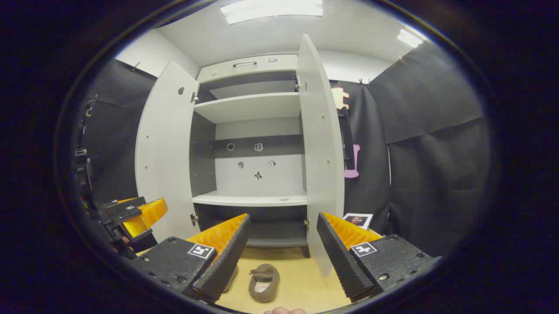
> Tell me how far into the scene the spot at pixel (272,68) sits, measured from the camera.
About 52.1 cm.
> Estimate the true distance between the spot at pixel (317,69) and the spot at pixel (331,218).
I get 30.1 cm.
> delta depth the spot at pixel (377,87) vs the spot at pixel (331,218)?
Roughly 74.0 cm farther from the camera.
